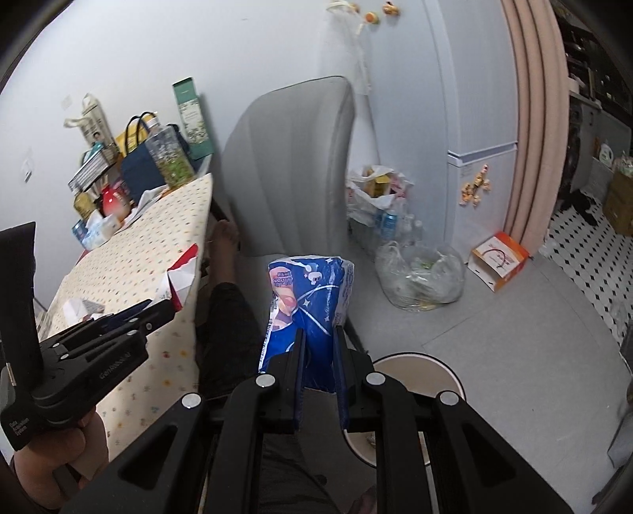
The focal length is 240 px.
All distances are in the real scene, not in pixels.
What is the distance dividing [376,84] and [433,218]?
62.9 cm

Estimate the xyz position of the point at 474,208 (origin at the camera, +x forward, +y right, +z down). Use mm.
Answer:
(791, 623, -247)

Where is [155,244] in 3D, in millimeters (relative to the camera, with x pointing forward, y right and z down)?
(372, -294, -49)

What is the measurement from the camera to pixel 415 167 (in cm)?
87.5

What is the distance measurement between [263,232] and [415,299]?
63.6cm

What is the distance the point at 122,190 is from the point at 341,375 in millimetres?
941

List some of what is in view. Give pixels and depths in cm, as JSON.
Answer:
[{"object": "orange box", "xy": [499, 259], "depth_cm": 86.3}, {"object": "fridge", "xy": [467, 119], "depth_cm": 53.4}, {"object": "round bin", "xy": [419, 366], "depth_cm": 44.7}, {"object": "carton", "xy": [181, 279], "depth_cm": 18.9}, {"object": "crumpled blue wrapper", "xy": [307, 301], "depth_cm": 12.3}]

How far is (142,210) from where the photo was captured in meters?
0.58

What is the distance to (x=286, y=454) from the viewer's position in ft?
0.76

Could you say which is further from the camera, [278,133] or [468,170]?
[468,170]

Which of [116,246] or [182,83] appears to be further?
[182,83]

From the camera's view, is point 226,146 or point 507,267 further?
point 507,267

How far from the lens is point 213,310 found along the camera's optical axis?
521 millimetres

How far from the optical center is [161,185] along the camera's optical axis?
61.3 cm

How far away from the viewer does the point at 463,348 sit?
2.540ft

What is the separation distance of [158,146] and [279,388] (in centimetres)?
68.3

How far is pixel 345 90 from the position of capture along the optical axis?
12.17 inches

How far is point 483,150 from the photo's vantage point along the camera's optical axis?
0.63 meters
